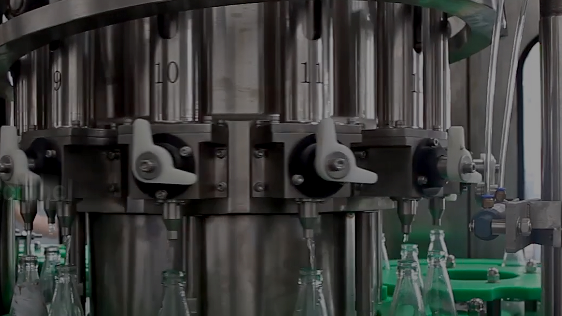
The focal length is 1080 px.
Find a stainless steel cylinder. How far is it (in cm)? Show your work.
Pixel: (224, 277)
Endpoints: (92, 272), (353, 272)
Span in the image = 353 - 92 = 261 px
Physical span: about 50.6 cm
Distance from the camera = focal length * physical span / span in the image = 1080 * 50.6 / 261 = 209.4 cm
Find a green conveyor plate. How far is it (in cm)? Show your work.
Pixel: (479, 284)
Endpoints: (383, 273), (539, 285)
Span in the image = sqrt((539 - 383)^2 + (285 - 273)^2) = 156 px
Physical span: about 44.9 cm
Distance from the camera = focal length * physical span / span in the image = 1080 * 44.9 / 156 = 310.8 cm
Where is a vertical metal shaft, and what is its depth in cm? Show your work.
Pixel: (436, 71)
Endpoints: (434, 10), (439, 130)
Span in the image = sqrt((439 - 434)^2 + (130 - 10)^2) = 120 px
Physical span: about 24.6 cm
Distance from the camera = focal length * physical span / span in the image = 1080 * 24.6 / 120 = 221.4 cm
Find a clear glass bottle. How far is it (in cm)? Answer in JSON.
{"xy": [26, 308], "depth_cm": 225.5}
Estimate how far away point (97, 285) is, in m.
2.218
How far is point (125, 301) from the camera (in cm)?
216.0
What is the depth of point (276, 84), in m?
2.040
